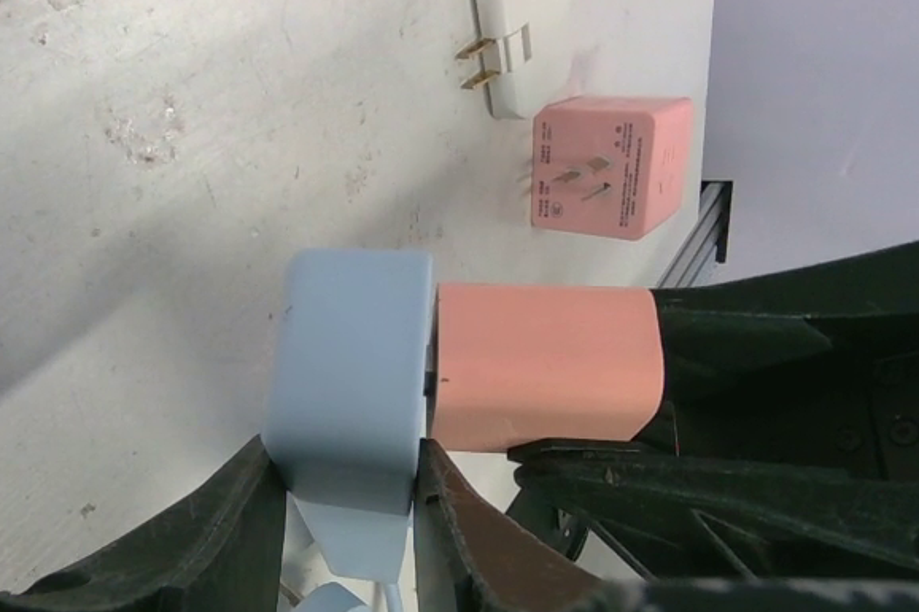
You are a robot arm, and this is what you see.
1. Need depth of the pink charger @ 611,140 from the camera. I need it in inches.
12.5 inches.
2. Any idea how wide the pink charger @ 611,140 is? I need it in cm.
Best guess: 7.9 centimetres.
